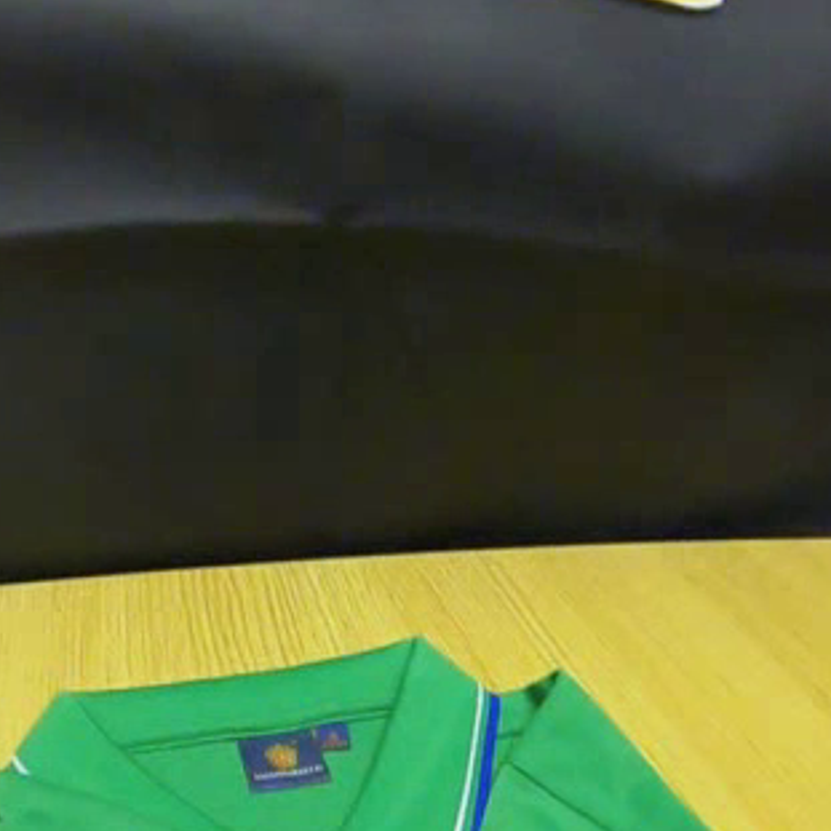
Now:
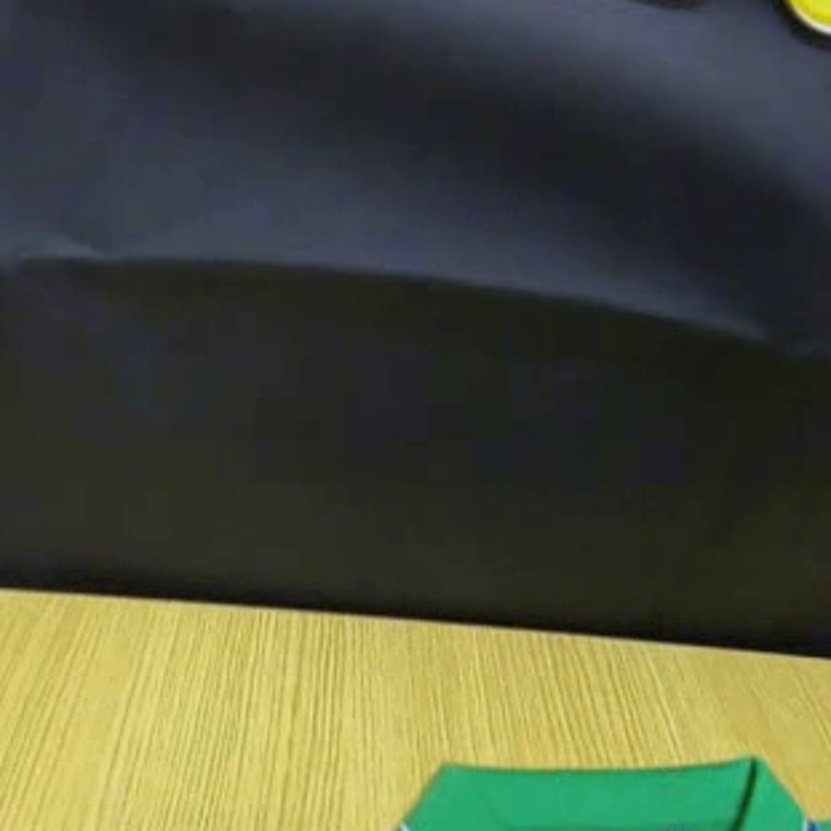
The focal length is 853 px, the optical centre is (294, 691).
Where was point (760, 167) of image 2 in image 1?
[282, 64]
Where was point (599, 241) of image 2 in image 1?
[130, 167]
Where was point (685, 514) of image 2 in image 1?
[298, 420]
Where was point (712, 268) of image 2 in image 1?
[250, 167]
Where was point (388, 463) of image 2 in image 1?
out of view
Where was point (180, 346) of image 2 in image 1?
out of view
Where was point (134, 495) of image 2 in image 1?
out of view
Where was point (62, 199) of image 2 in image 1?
out of view
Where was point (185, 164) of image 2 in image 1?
out of view
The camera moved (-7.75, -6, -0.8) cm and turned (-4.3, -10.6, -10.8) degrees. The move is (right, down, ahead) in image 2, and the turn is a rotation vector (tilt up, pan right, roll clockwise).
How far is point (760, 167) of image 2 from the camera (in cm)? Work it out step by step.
Same point in image 1: (282, 64)
Lens distortion: too large to triangulate
Depth ≈ 21.4 cm
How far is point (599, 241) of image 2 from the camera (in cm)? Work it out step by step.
Same point in image 1: (130, 167)
Lens distortion: too large to triangulate
Depth ≈ 24.7 cm
